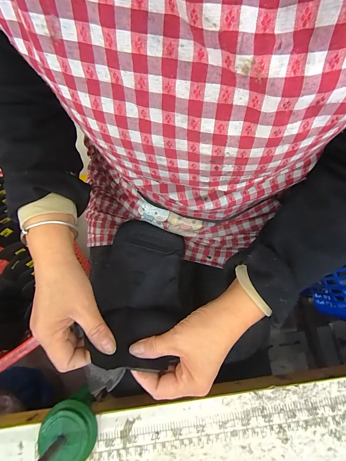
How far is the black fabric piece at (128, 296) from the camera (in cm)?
33.4
